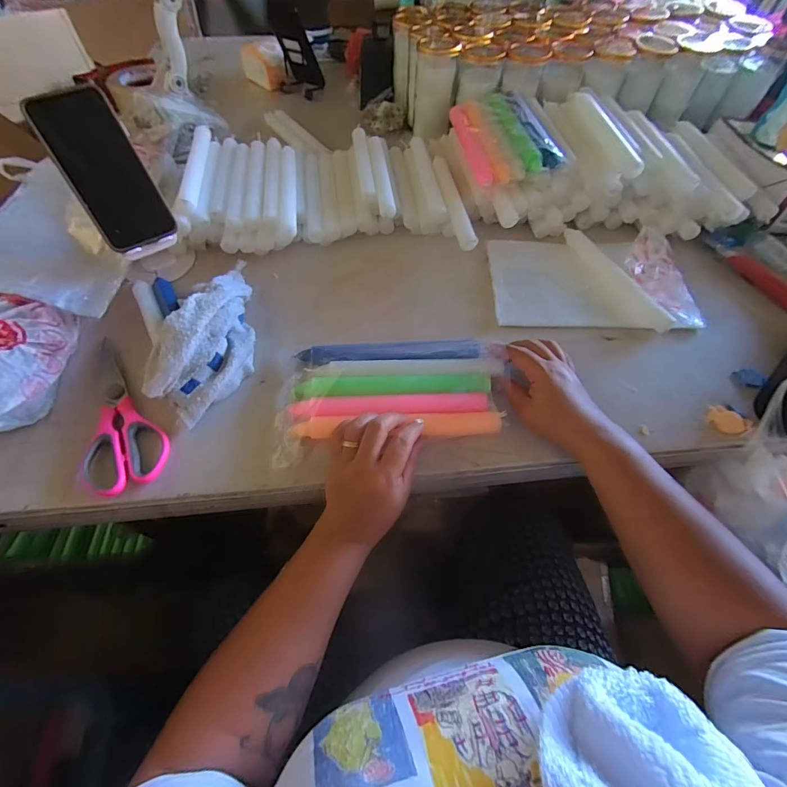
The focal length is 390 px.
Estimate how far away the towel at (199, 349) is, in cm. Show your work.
Edge pixels: (145, 396), (251, 289)
Actual size ≈ 16.8 cm
Apparent size = √((251 − 145)² + (396 − 289)²) = 151 px
Depth = focal length × actual size / apparent size = 390 × 16.8 / 151 = 43.4 cm
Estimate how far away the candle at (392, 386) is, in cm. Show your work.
Edge pixels: (294, 389), (490, 381)
Actual size ≈ 20.9 cm
Apparent size = √((490 − 294)² + (389 − 381)²) = 196 px
Depth = focal length × actual size / apparent size = 390 × 20.9 / 196 = 41.6 cm
